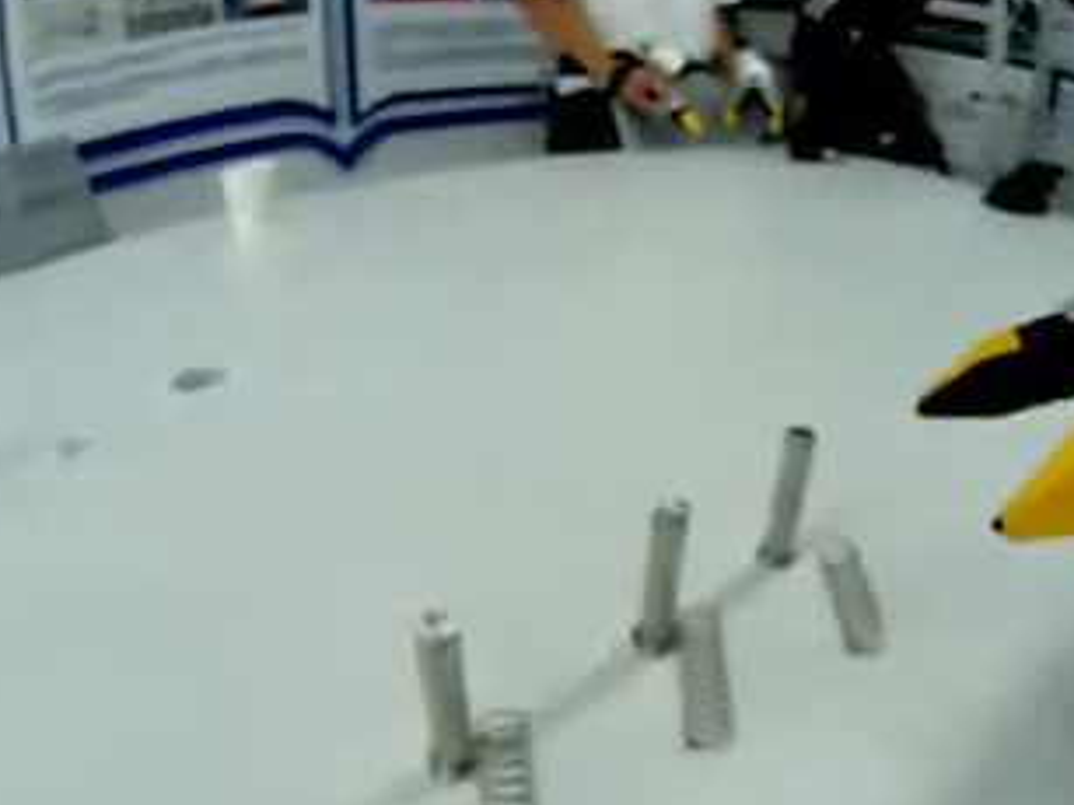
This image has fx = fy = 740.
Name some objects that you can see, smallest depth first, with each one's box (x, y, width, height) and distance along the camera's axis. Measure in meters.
1. metal peg: [413, 612, 63, 168]; 0.182 m
2. metal peg: [679, 606, 56, 146]; 0.227 m
3. metal peg: [633, 500, 56, 154]; 0.248 m
4. metal peg: [819, 539, 63, 115]; 0.259 m
5. metal peg: [759, 427, 56, 140]; 0.285 m
6. white paper cup: [220, 158, 60, 84]; 0.777 m
7. white storage box: [896, 46, 140, 136]; 1.802 m

